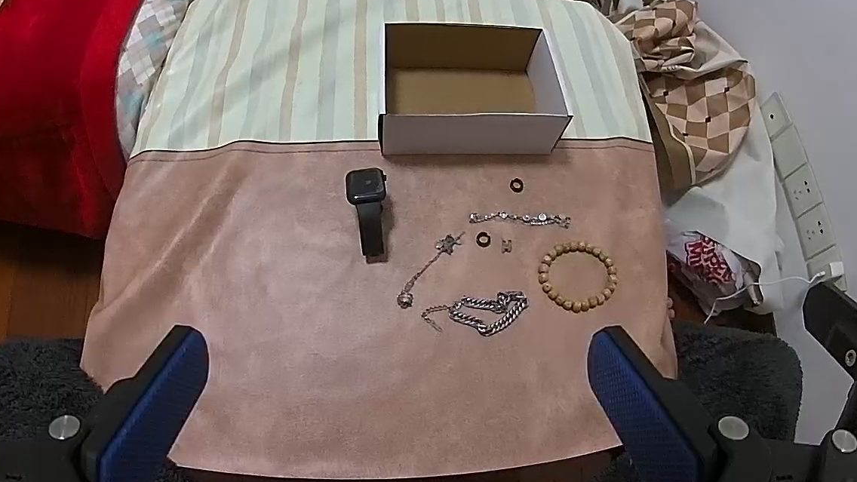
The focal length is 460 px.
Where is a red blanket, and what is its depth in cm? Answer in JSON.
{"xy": [33, 54], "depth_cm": 44.9}
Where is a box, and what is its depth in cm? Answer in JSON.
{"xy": [465, 88], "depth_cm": 50.1}
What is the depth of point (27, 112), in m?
0.452
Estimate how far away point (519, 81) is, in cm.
50.6
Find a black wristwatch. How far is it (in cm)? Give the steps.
Pixel: (363, 183)
Edges: (365, 168), (365, 256)
Span in pixels = 256 - 168 = 88 px
Physical span ≈ 7.7 cm
Depth = focal length * physical span / span in pixels = 460 * 7.7 / 88 = 40.2 cm
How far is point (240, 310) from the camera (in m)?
0.386
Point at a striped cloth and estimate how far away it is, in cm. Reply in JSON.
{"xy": [284, 64], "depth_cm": 50.7}
